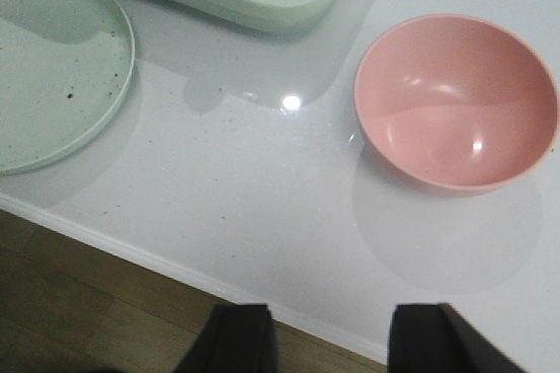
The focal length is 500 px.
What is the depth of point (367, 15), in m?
0.422
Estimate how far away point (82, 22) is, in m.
0.401
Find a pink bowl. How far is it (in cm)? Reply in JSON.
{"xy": [458, 106], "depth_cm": 37.9}
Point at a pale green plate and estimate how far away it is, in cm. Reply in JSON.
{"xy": [66, 33], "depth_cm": 39.7}
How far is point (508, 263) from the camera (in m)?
0.347
